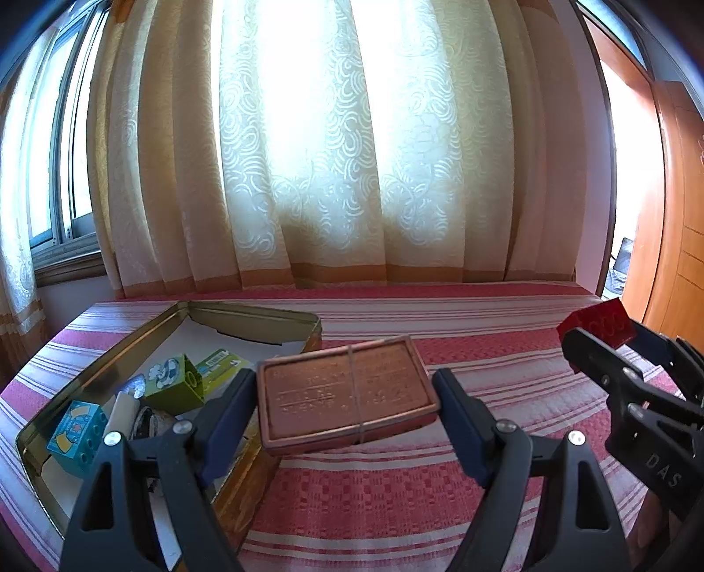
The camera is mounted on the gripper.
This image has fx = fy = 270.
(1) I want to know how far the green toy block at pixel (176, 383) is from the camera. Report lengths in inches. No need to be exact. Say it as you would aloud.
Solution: Six inches
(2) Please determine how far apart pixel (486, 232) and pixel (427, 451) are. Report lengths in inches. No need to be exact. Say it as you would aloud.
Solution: Sixteen inches
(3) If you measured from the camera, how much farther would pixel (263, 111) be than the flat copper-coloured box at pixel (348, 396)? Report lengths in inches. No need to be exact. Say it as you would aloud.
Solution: Nine inches
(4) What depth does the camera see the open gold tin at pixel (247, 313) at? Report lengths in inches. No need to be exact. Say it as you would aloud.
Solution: Eleven inches
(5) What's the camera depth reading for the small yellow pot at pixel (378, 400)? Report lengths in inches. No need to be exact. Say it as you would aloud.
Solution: Can't see any small yellow pot
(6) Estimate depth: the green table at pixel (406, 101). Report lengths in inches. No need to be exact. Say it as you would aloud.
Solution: Can't see any green table
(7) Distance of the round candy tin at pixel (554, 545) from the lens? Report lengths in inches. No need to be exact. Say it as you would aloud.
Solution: Not in the image
